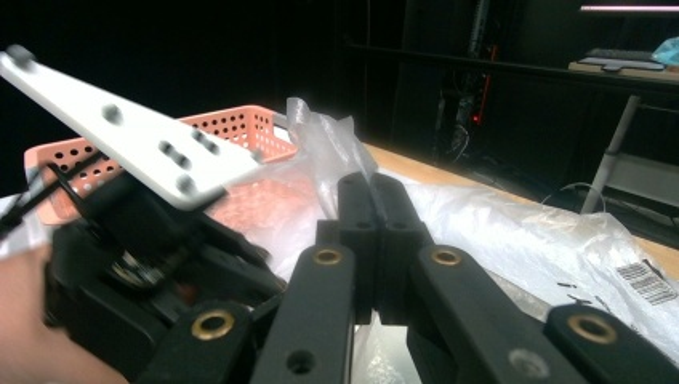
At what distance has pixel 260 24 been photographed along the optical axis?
4.218 ft

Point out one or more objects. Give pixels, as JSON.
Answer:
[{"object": "plastic bag", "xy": [321, 136]}]

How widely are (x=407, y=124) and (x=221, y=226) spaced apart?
1.57m

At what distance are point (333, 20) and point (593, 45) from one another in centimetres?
116.0

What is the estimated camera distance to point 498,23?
1817 millimetres

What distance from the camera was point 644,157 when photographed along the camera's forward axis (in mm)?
1292

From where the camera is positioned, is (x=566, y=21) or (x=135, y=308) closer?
(x=135, y=308)

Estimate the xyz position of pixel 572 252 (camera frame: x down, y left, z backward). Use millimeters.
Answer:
(57, -220, -326)

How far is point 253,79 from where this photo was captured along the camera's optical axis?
4.405 ft

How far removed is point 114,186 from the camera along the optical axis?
0.412 ft

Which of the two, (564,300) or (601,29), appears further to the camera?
(601,29)

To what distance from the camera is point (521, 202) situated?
0.46m

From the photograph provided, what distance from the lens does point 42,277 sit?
5.01 inches

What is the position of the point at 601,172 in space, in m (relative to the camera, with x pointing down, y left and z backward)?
(-0.079, -1.041, -1.371)

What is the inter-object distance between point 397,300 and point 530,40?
2065mm

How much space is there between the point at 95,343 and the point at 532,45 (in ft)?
6.85

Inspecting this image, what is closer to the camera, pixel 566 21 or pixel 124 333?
pixel 124 333

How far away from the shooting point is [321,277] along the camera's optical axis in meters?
0.07
